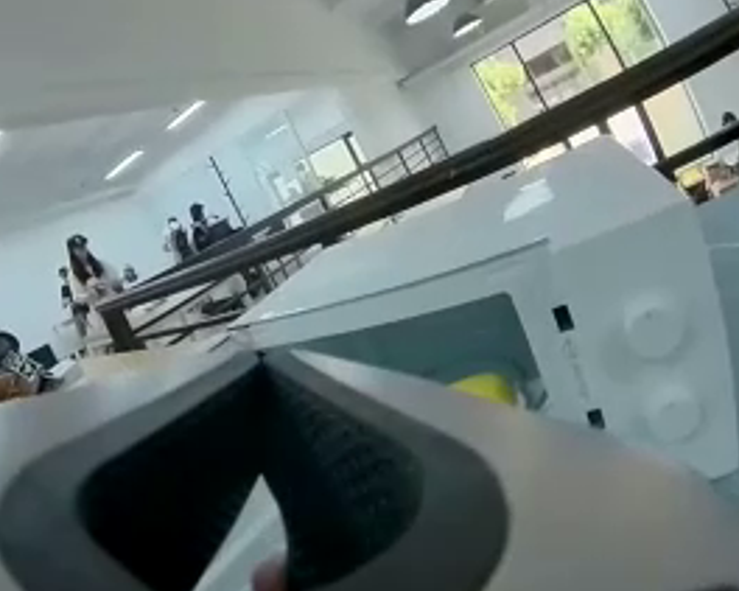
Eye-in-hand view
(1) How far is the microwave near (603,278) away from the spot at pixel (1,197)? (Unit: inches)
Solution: 244.4 inches
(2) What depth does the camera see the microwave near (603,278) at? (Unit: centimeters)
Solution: 29.1 centimeters
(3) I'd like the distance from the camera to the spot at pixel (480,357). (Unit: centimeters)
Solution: 61.2 centimeters
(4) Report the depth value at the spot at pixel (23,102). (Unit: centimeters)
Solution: 222.5 centimeters
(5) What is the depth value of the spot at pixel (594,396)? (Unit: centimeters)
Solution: 35.6 centimeters
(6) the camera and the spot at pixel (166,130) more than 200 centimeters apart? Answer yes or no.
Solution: yes
